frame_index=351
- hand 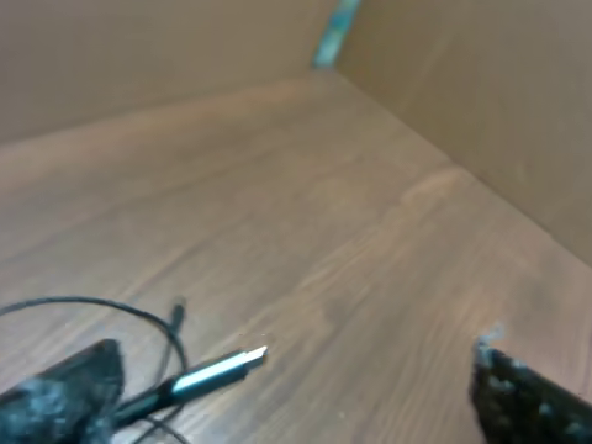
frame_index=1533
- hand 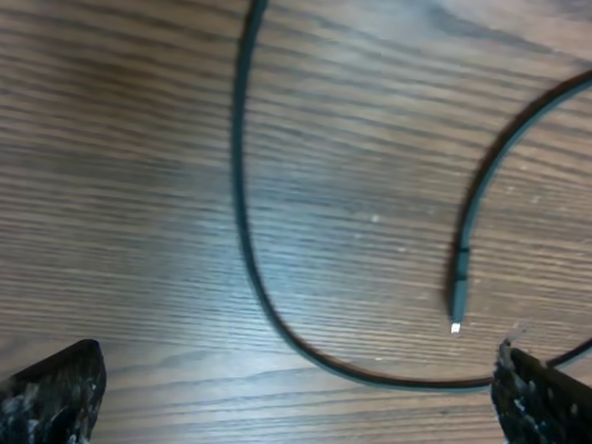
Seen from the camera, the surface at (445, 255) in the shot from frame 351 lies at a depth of sixty-six centimetres.
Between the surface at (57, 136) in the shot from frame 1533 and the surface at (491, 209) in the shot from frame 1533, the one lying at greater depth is the surface at (491, 209) in the shot from frame 1533.
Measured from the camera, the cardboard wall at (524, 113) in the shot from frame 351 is seventy-five centimetres away.
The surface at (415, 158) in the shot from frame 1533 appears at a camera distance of fifteen centimetres.
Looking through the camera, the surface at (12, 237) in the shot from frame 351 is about forty-three centimetres away.
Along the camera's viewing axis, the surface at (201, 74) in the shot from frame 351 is sixty-nine centimetres out.
